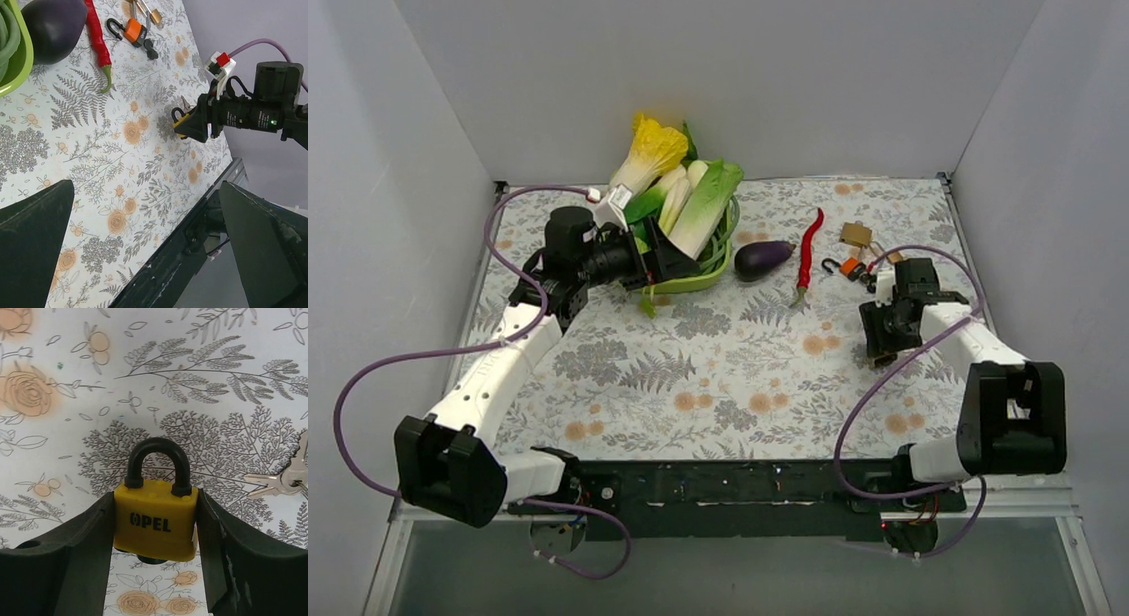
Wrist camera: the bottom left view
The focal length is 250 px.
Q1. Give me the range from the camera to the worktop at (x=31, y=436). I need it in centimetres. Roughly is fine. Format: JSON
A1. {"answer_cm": 16}

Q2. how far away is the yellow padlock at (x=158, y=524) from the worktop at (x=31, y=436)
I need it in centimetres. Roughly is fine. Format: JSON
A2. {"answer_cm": 10}

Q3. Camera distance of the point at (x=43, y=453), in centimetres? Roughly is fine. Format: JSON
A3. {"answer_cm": 16}

